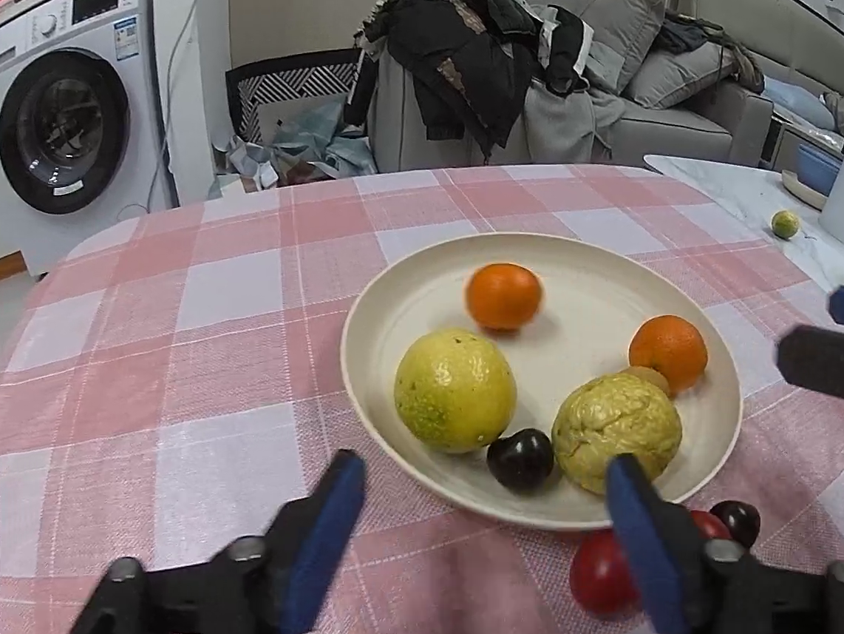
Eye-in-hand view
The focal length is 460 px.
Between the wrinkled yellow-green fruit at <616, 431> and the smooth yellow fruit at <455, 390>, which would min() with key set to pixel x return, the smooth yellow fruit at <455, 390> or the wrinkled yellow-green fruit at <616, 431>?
The smooth yellow fruit.
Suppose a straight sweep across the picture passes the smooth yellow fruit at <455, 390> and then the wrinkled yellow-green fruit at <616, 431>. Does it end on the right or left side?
Right.
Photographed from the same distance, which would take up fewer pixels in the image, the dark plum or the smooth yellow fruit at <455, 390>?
The dark plum.
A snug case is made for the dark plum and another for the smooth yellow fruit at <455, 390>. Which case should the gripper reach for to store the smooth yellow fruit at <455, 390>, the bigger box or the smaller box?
The bigger box.
